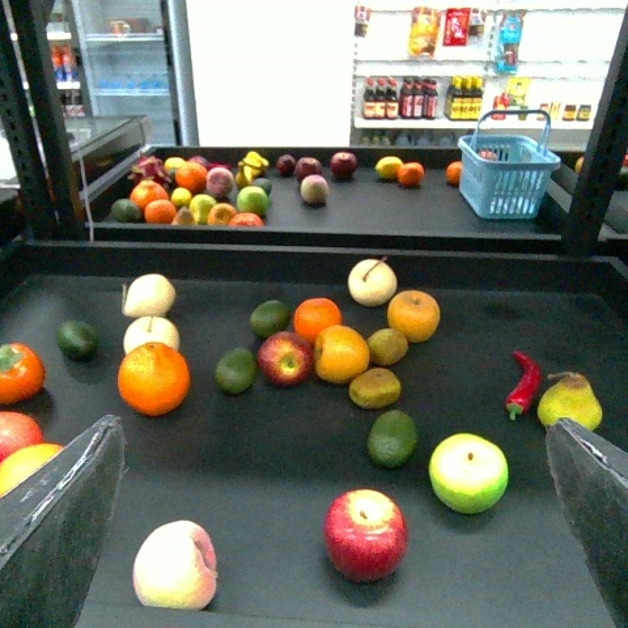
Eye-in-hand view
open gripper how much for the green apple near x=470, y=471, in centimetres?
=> 8.5 centimetres
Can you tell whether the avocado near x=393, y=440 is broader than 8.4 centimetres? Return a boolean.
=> false
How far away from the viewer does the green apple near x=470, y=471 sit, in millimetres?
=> 558 millimetres
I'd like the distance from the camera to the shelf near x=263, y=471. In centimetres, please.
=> 63.5 centimetres
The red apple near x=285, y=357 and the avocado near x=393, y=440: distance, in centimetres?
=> 20.2 centimetres
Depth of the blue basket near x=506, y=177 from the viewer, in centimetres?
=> 132.0 centimetres
